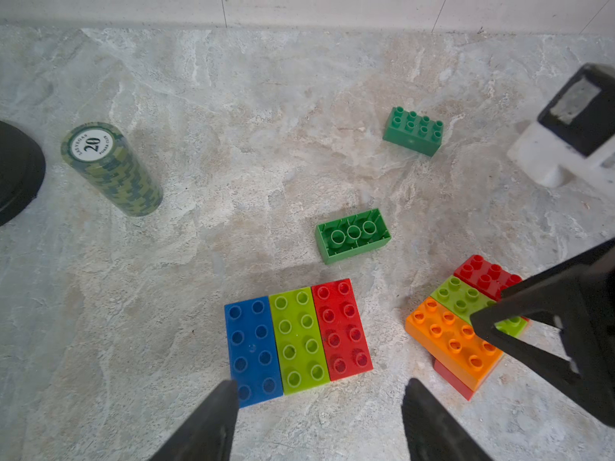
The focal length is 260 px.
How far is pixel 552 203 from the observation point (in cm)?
28.6

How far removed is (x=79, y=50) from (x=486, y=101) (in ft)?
1.66

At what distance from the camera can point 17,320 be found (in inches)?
7.98

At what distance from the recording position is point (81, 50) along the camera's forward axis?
1.044ft

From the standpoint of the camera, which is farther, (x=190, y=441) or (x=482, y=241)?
(x=482, y=241)

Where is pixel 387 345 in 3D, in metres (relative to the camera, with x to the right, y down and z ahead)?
(0.068, 0.091, 0.212)

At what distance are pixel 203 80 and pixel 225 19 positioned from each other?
0.12 m

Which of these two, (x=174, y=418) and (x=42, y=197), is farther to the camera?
(x=42, y=197)

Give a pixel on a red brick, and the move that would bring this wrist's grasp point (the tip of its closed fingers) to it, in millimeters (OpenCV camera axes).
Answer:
(451, 381), offset (108, 57, 100)

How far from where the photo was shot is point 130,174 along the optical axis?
206 millimetres

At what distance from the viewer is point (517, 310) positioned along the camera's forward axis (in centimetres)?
14.6

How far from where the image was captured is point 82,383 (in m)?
0.19

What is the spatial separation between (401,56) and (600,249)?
0.34 meters

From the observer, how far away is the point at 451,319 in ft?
0.63

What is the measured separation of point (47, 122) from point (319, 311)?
12.74 inches

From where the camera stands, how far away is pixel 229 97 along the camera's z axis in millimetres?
309

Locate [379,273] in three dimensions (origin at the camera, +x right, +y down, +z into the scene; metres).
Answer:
(0.068, 0.039, 0.237)

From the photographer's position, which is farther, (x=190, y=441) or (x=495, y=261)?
(x=495, y=261)
